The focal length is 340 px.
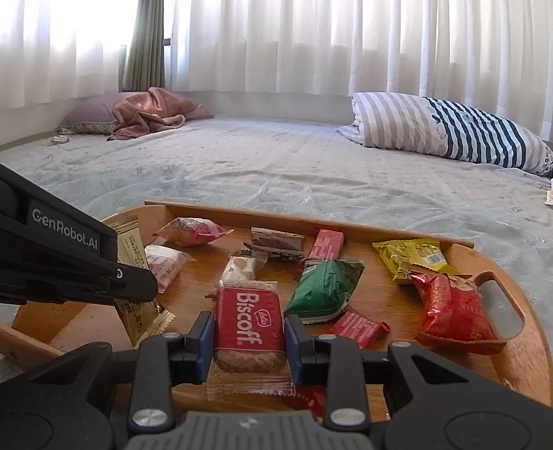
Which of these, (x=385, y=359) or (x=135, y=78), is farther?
(x=135, y=78)

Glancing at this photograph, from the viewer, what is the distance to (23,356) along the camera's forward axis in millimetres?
147

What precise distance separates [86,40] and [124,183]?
45.19 inches

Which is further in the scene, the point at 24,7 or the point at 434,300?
the point at 24,7

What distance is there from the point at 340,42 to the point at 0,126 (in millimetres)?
1501

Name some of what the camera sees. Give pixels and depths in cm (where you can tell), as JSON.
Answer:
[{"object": "yellow pack", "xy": [412, 258]}, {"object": "red Biscoff biscuit pack", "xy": [249, 326], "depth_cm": 12.9}, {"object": "packet", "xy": [138, 312], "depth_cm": 17.1}, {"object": "green pack", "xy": [322, 290], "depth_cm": 22.7}, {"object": "brown bar", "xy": [277, 240], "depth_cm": 30.0}, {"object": "striped pillow", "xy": [449, 130], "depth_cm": 109.3}]

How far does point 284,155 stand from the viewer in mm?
799

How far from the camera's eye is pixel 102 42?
122.6 cm

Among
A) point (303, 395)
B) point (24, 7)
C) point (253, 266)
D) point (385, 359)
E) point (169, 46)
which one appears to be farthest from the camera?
point (169, 46)

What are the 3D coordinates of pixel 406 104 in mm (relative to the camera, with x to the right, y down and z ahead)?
(501, -459, 1171)

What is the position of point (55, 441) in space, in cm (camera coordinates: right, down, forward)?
(-3.7, 3.7, 4.0)

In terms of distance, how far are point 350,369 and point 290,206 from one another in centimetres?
35.6

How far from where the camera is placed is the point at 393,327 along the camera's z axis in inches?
8.87

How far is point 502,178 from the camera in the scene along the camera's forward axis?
2.955ft

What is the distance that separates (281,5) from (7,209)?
174.1cm

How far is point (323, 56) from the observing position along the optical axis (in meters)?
1.500

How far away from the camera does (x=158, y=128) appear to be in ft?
3.604

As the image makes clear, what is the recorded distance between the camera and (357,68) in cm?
147.4
